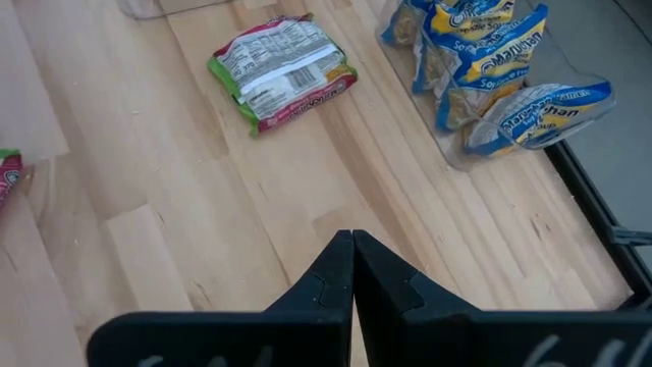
> State whether the packet at (281, 69) appears left or right of the gripper.
a. left
b. right
a
> How far does the hand need to go straight ahead to be even with the packet at (281, 69)?
a. 27.9 cm
b. 43.0 cm
a
